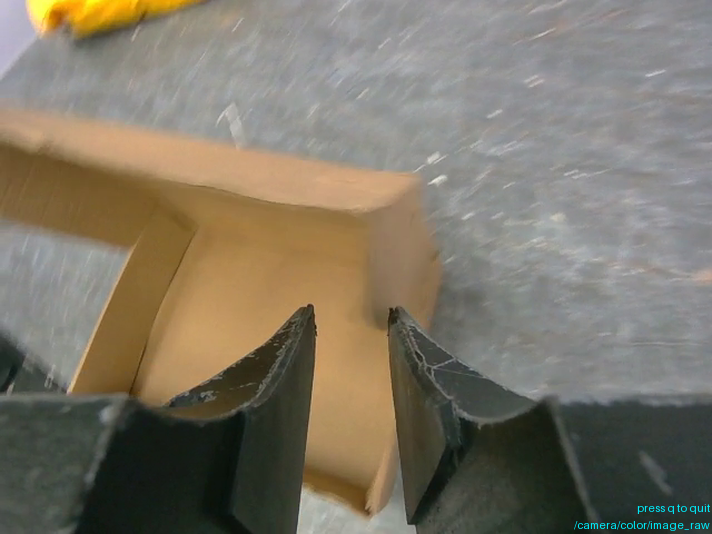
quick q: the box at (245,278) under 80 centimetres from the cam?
yes
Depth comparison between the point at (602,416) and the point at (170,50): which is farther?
the point at (170,50)
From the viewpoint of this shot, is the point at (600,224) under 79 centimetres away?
yes
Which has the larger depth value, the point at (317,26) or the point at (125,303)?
the point at (317,26)
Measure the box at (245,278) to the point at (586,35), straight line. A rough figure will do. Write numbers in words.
forty-two centimetres
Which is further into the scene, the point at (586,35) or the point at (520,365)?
the point at (586,35)
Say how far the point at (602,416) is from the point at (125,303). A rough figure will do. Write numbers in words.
forty centimetres
